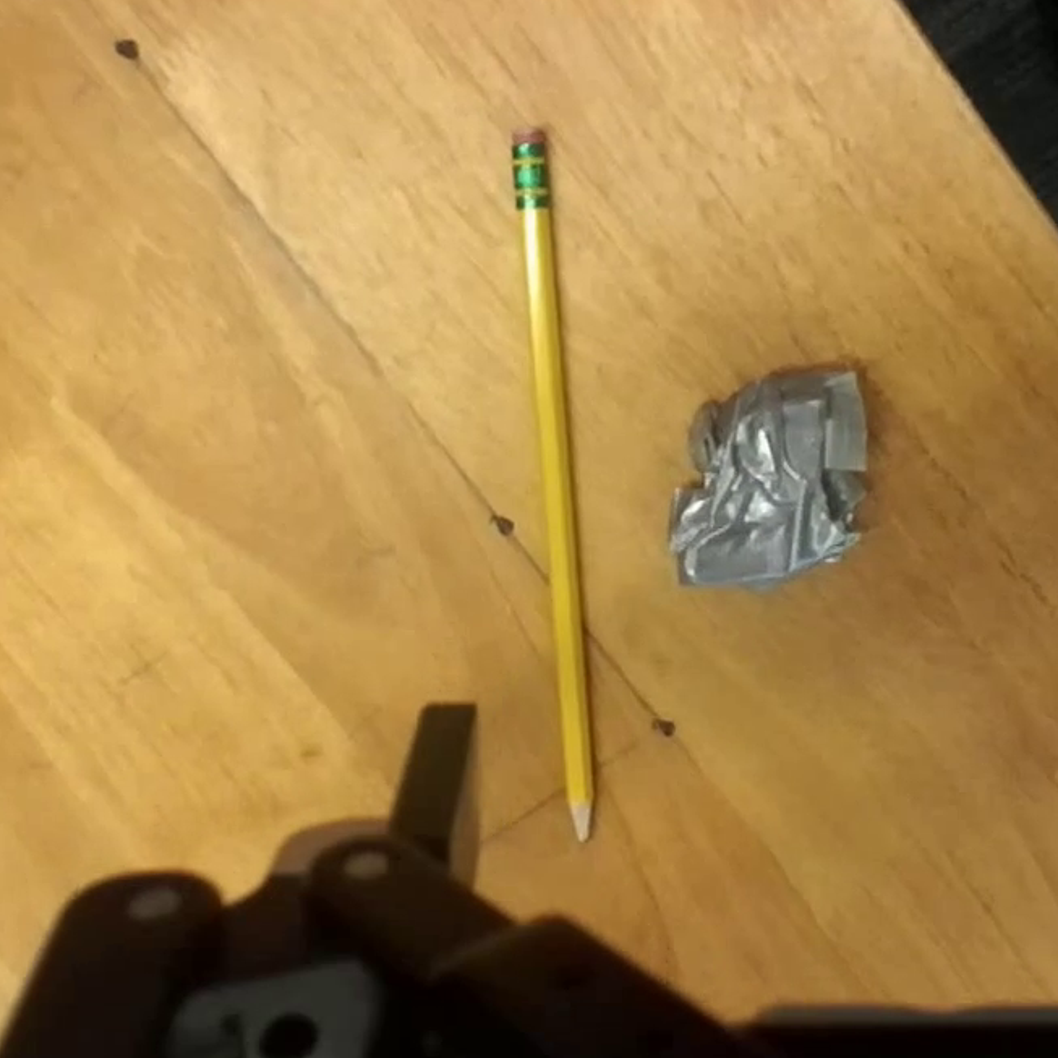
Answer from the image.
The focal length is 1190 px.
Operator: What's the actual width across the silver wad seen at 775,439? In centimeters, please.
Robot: 4 cm
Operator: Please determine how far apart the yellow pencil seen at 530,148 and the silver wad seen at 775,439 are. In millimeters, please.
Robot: 87 mm
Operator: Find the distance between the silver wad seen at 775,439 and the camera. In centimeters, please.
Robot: 27 cm
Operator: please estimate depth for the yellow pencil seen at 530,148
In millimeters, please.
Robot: 270 mm
